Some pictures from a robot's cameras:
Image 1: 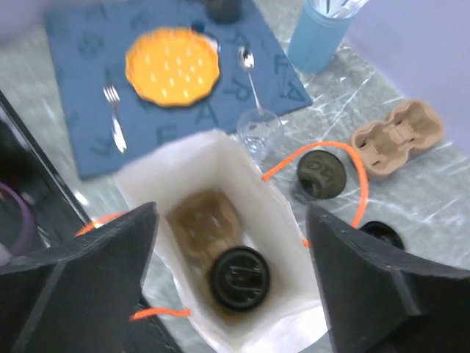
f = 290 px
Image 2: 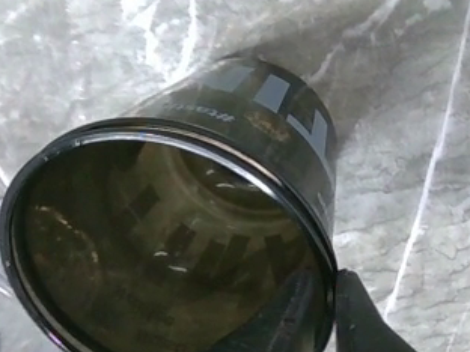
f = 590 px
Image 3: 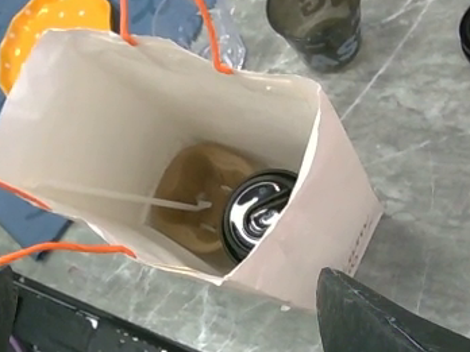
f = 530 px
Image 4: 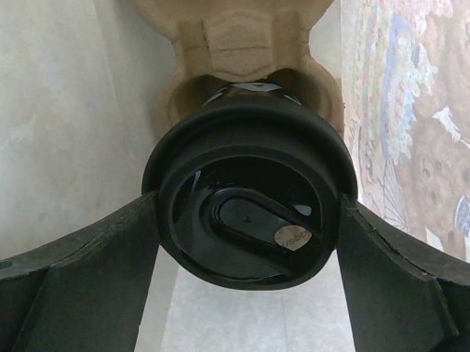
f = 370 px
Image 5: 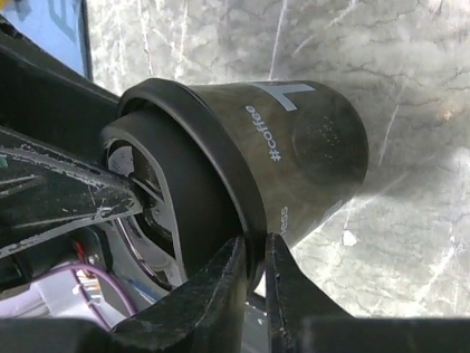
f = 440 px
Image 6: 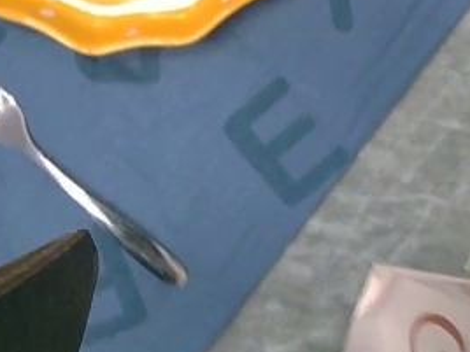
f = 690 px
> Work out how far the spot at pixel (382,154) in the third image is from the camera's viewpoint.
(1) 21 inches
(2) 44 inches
1
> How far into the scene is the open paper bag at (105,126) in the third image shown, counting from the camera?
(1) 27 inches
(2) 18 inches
2
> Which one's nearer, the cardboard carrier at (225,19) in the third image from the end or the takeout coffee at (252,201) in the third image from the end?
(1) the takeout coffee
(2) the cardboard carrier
1
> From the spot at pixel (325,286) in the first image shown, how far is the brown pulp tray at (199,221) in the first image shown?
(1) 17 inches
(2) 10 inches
1
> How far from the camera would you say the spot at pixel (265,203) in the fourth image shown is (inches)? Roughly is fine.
5 inches
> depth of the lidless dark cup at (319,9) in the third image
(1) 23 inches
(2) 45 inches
1
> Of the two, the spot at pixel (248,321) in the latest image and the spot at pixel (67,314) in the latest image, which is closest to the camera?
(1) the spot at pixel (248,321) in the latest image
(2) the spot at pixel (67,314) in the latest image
2
